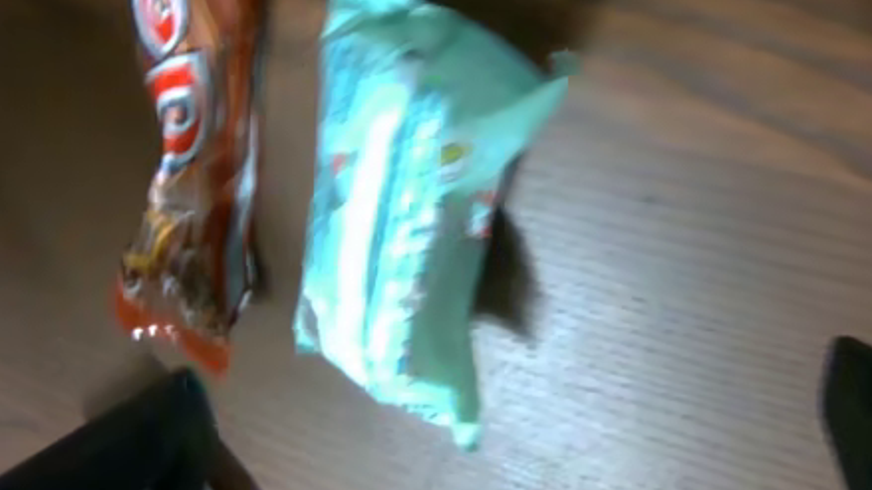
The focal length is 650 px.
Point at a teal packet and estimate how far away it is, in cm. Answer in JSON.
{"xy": [439, 102], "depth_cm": 14.8}
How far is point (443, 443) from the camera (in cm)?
22.2
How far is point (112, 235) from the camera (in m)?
0.238
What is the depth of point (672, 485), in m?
0.203
